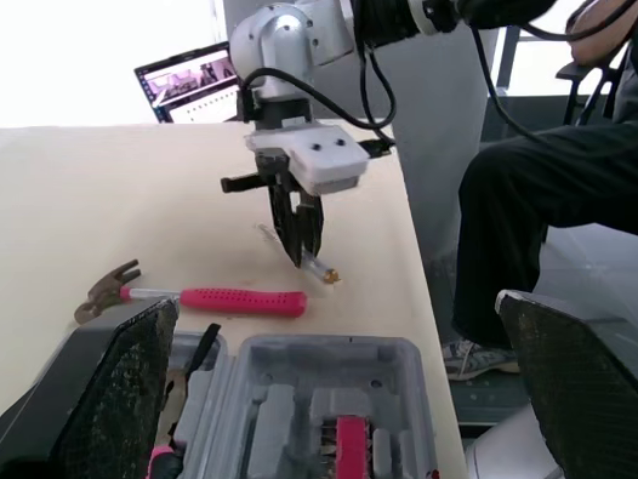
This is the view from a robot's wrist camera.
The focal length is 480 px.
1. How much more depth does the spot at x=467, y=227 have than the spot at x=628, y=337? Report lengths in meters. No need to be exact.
Approx. 0.97 m.
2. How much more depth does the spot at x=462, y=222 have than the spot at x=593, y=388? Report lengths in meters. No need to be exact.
Approx. 0.98 m.
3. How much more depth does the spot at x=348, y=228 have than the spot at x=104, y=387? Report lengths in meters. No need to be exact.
Approx. 0.39 m.
